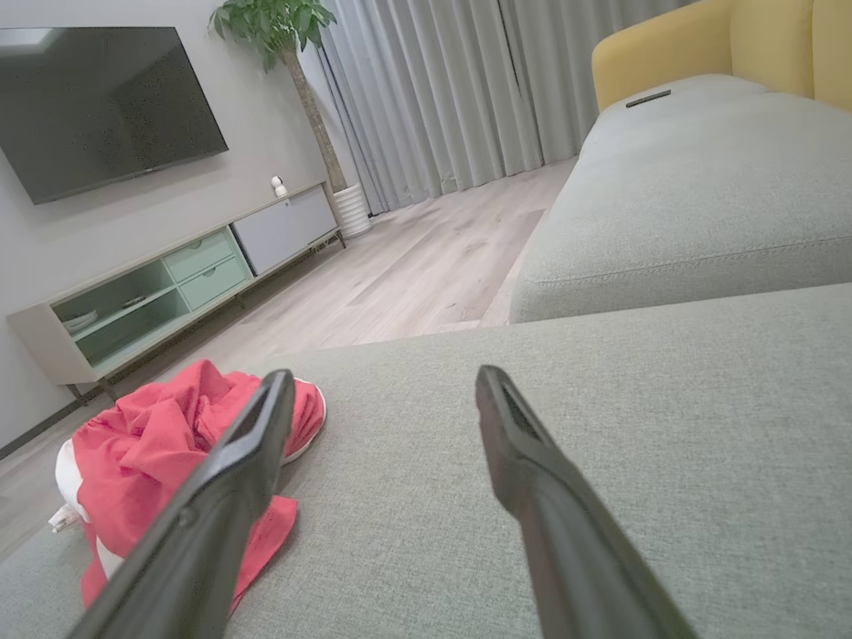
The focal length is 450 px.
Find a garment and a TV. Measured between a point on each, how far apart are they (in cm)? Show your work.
Garment: pixel (136, 450), depth ≈ 29.6 cm
TV: pixel (88, 93), depth ≈ 212.8 cm
Gap in the image plane ≈ 179.2 cm
Depth gap = 212.8 − 29.6 = 183.2 cm
Distance = √(gap in the image plane² + depth gap²) = √(179.2² + 183.2²) = 256.3 cm
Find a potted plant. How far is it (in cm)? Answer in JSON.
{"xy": [274, 15], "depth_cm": 291.2}
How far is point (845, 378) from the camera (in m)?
0.227
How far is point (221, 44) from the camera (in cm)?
291.0
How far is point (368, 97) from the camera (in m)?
3.757
